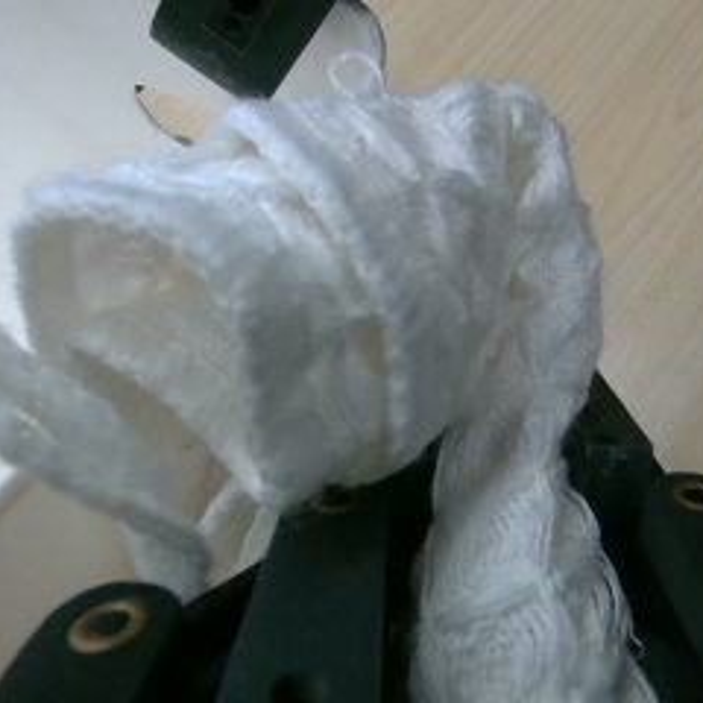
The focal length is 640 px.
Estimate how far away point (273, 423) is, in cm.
6.5
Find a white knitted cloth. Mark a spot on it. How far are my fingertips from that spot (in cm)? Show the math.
Where the fingertips would meet: at (482, 394), depth ≈ 11.4 cm
White knitted cloth: at (309, 291), depth ≈ 6.1 cm
Ahead = object depth − fingertip depth = 6.1 − 11.4 = -5.3 cm
Right of the fingertips ≈ -2.1 cm
Down from the fingertips ≈ -1.3 cm
Straight-line distance = √(ahead² + right² + down²) = √((-5.3)² + (-2.1)² + (-1.3)²) = 5.8 cm
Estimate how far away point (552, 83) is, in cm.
31.4
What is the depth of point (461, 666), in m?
0.063
